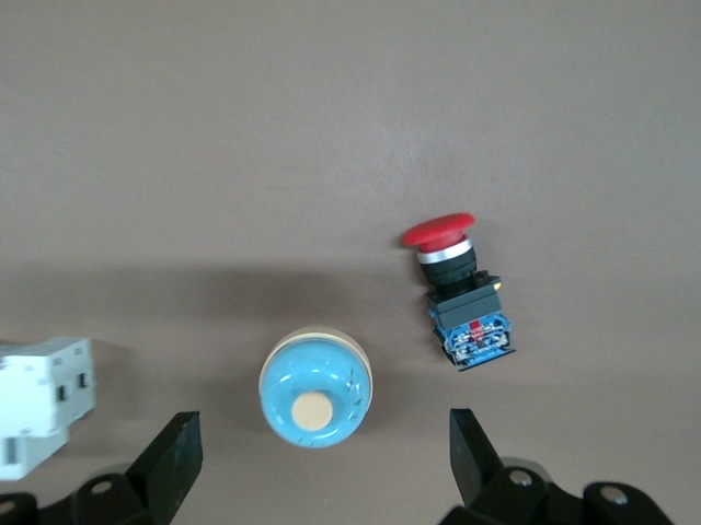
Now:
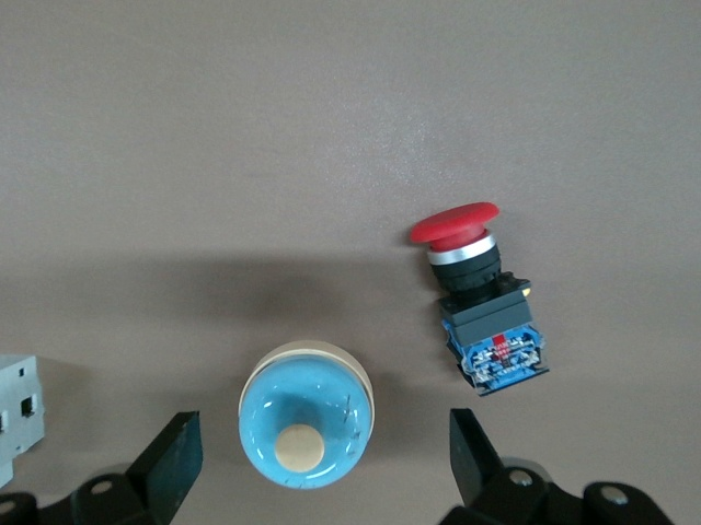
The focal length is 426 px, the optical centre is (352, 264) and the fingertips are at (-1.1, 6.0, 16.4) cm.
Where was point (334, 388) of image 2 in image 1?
[340, 364]
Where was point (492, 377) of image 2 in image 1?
[469, 356]
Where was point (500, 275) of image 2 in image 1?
[476, 272]
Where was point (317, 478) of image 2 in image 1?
[325, 438]
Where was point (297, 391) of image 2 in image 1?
[309, 366]
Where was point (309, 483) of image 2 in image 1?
[319, 442]
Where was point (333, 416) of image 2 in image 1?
[339, 386]
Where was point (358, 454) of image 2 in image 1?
[359, 418]
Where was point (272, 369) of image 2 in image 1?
[288, 349]
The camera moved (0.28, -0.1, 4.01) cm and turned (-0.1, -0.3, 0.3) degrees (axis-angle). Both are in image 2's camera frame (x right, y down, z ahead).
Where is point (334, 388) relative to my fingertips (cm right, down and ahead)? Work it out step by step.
Same point in image 1: (340, 364)
Lens distortion: small
With the camera's turn undone = (340, 364) rotated by (0.1, 0.3, -0.3) degrees = (343, 363)
Disparity in y = 363 - 388 = -25 px
Pixels from centre = 363 - 264 = 99 px
Depth = (focal length * move down - pixels from centre * move ahead) / disparity = (426 * (-0.1) - 99 * 4.01) / (-25) = (-42.6 - 396.99) / (-25) = -439.59 / (-25) = 17.6 cm
Right of the camera = (x - centre x) * depth / focal length = (334 - 352) * 17.6 / 426 = -0.7 cm
Down from the camera = (y - centre y) * depth / focal length = (388 - 264) * 17.6 / 426 = 5.1 cm
Offset = (right, down, depth) - fingertips = (-0.7, 5.1, 17.6) - (-1.1, 6.0, 16.4) = (0.4, -0.9, 1.2) cm
Would closing now pinch that exact spot? maybe
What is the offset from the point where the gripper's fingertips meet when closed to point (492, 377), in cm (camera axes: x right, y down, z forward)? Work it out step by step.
Same point in image 1: (469, 356)
Lens distortion: small
With the camera's turn undone = (469, 356) rotated by (0.1, 0.3, -0.3) degrees = (472, 355)
Disparity in y = 355 - 377 = -22 px
Pixels from centre = 355 - 264 = 91 px
Depth = (focal length * move down - pixels from centre * move ahead) / disparity = (426 * (-0.1) - 91 * 4.01) / (-22) = (-42.6 - 364.91) / (-22) = -407.51 / (-22) = 18.5 cm
Right of the camera = (x - centre x) * depth / focal length = (492 - 352) * 18.5 / 426 = 6.1 cm
Down from the camera = (y - centre y) * depth / focal length = (377 - 264) * 18.5 / 426 = 4.9 cm
Offset = (right, down, depth) - fingertips = (6.1, 4.9, 18.5) - (-1.1, 6.0, 16.4) = (7.2, -1.1, 2.1) cm
Would closing now pinch that exact spot? no
